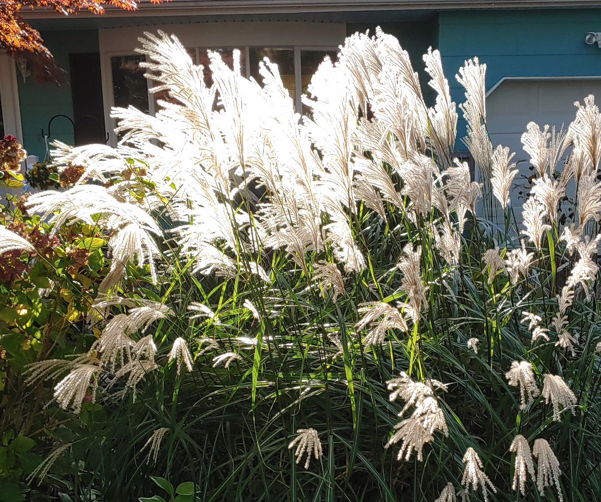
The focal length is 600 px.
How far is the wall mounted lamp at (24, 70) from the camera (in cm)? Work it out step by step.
Edge pixels: (17, 58), (25, 82)
Physical span ≈ 36.3 cm
Span in pixels = √((25 - 17)² + (82 - 58)²) = 25 px
Depth = focal length · physical span / span in pixels = 600 · 36.3 / 25 = 871.2 cm
